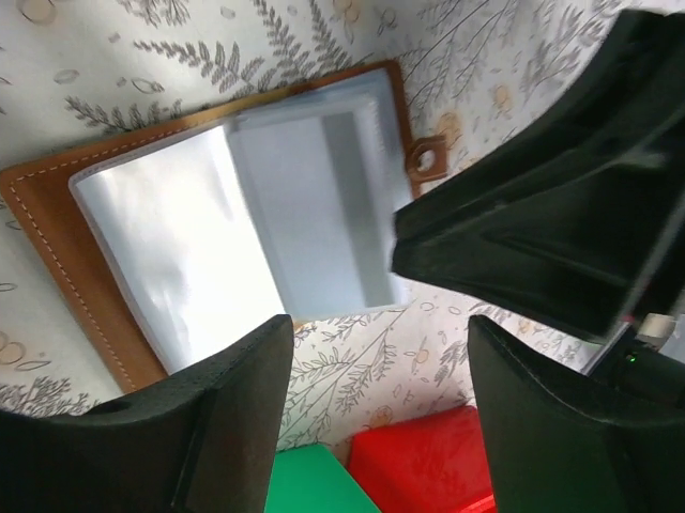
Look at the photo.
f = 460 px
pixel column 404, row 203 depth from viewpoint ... 23.2 centimeters
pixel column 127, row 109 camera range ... 16.5 centimeters
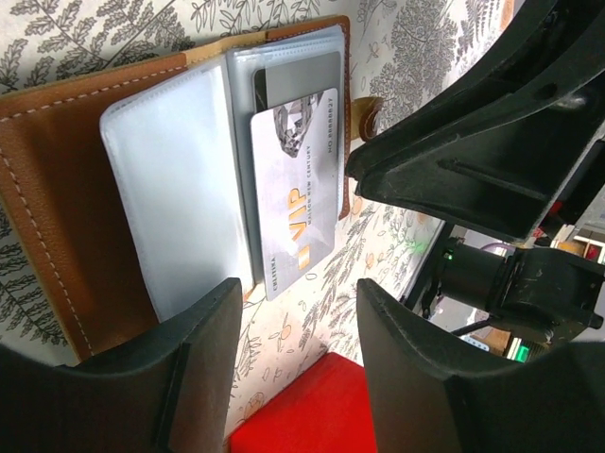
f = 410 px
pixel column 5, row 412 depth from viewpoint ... 3.6 centimeters
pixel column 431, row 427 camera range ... 6.2 centimeters
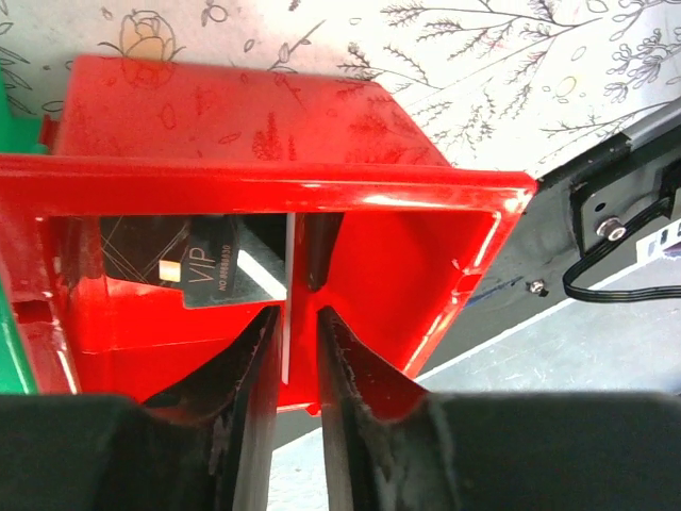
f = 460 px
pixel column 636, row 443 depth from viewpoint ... 3.3 centimeters
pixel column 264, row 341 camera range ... 10.7 centimeters
